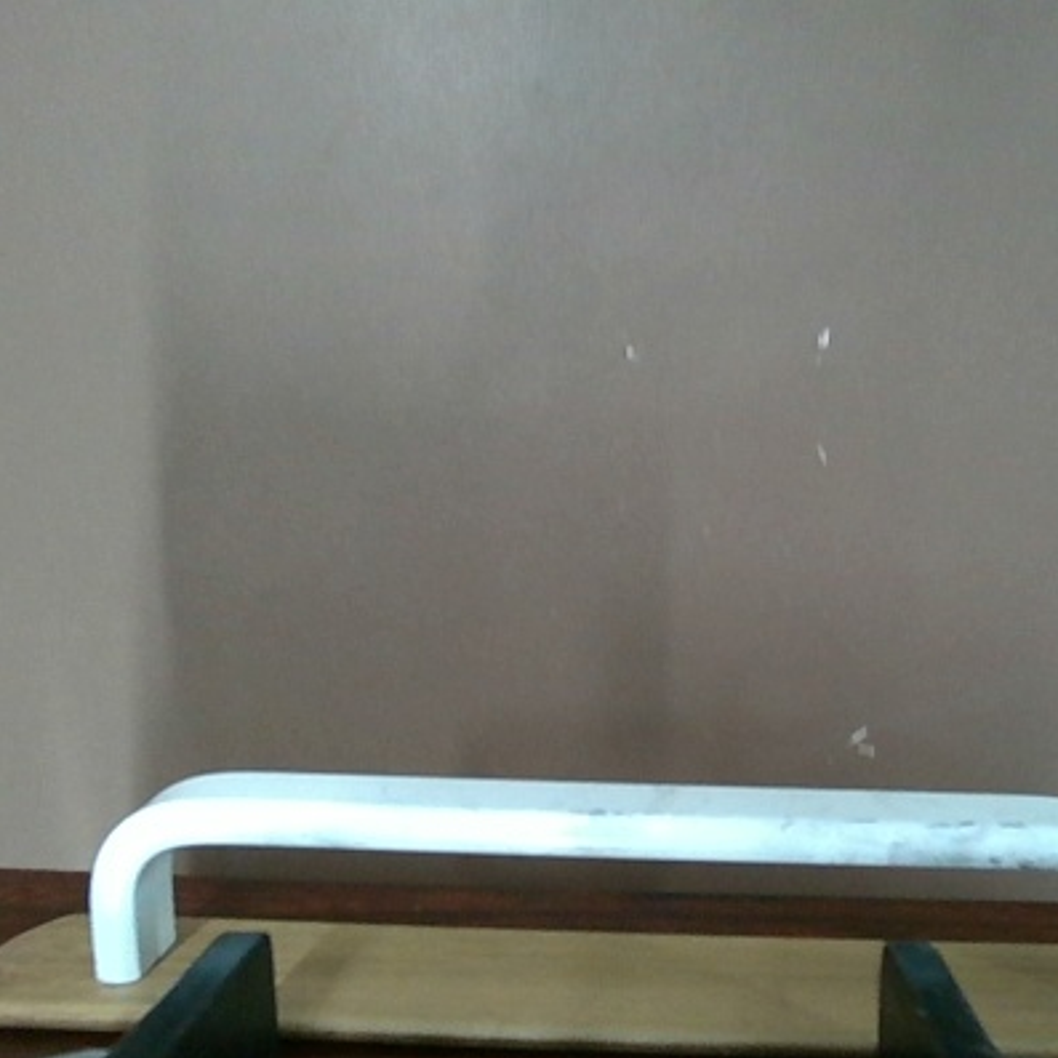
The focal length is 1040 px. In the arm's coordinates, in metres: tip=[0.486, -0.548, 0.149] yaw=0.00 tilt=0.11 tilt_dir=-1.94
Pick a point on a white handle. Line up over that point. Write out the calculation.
White handle: pixel (225, 808)
Going straight down, the gripper lands at: (575, 996)
Error right in the picture ~ -0.056 m
Error up in the picture ~ 0.031 m
Picture right, in the arm's axes = (cos(yaw), sin(yaw)) = (cos(0.00), sin(0.00)) = (1.000, 0.000)
Picture up, in the arm's axes = (-sin(yaw), cos(yaw)) = (0.000, 1.000)
Move = error right * picture right + error up * picture up = -0.056 * (1.000, 0.000) + 0.031 * (0.000, 1.000) = (-0.056, 0.031) m
Goal = tip + move = (0.486, -0.548) + (-0.056, 0.031) = (0.430, -0.517) m
Distance to move = sqrt((-0.056)**2 + 0.031**2) = 0.064 m
Already lined up (within 0.02 m)? 0.064 >= 0.02, so no
